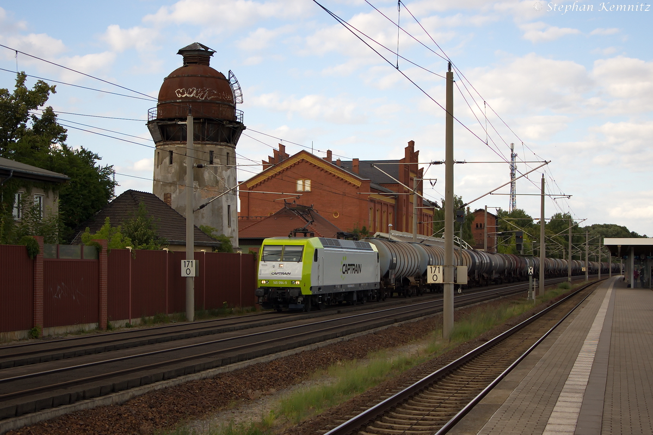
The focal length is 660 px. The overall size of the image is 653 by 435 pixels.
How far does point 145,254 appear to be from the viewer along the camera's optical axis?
23.6 metres

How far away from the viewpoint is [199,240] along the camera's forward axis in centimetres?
3891

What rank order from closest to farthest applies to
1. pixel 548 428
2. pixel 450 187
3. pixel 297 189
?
pixel 548 428, pixel 450 187, pixel 297 189

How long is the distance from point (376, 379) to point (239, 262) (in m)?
18.1

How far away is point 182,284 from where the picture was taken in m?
25.7

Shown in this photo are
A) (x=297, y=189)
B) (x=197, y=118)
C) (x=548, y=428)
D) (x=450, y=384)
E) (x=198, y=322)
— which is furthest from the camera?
(x=297, y=189)

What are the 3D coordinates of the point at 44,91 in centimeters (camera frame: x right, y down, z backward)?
(-1805, -806, -4228)

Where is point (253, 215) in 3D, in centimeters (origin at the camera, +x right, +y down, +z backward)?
(-760, -20, -6862)

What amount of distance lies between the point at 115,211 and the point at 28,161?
18.3 feet

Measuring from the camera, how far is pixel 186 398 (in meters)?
11.0

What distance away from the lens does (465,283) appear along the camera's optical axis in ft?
63.8

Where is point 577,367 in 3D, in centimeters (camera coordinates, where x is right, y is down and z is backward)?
(515, 307, -1358)

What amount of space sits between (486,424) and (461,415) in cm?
71

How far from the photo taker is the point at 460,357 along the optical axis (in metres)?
15.3

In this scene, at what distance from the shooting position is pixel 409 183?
7831cm

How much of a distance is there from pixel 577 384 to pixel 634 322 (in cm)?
1466

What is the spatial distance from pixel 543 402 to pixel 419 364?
474cm

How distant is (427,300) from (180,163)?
62.5ft

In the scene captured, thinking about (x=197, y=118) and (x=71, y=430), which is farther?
(x=197, y=118)

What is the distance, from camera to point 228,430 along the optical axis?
28.2ft

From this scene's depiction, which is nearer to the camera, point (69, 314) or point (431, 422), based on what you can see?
point (431, 422)

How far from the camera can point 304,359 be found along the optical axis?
606 inches

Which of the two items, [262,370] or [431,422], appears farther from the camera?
[262,370]
